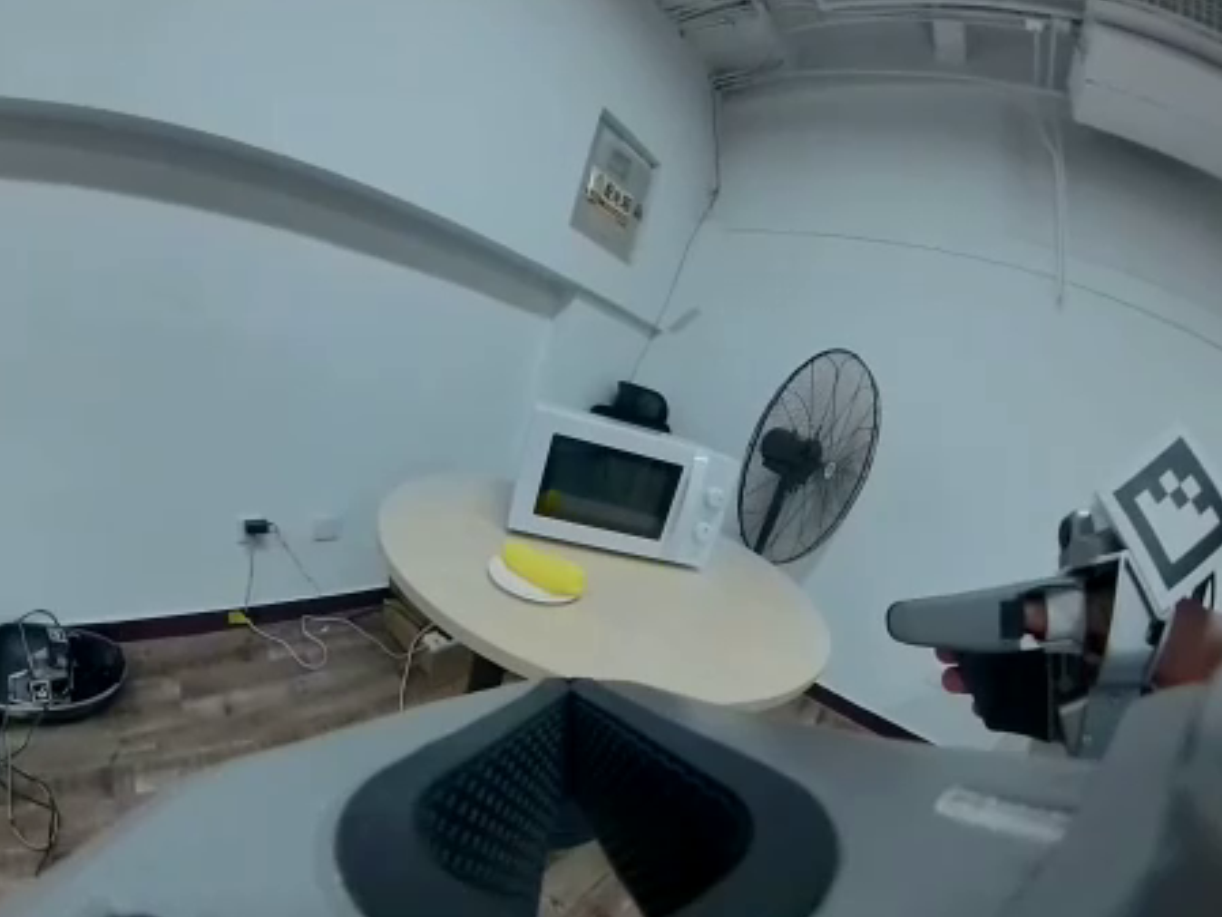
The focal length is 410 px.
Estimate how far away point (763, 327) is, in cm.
178.9
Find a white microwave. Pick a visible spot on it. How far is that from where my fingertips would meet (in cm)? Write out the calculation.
Where the fingertips would meet: pixel (585, 674), depth ≈ 11.0 cm
White microwave: pixel (600, 482), depth ≈ 78.8 cm
Ahead = object depth - fingertip depth = 78.8 - 11.0 = 67.8 cm
Right of the fingertips ≈ 7.5 cm
Down from the fingertips ≈ -5.8 cm
Total distance = √(ahead² + right² + down²) = √(67.8² + 7.5² + (-5.8)²) = 68.5 cm
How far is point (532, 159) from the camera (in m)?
1.205
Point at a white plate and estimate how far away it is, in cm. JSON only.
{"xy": [504, 575], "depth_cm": 62.1}
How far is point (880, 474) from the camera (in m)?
1.476
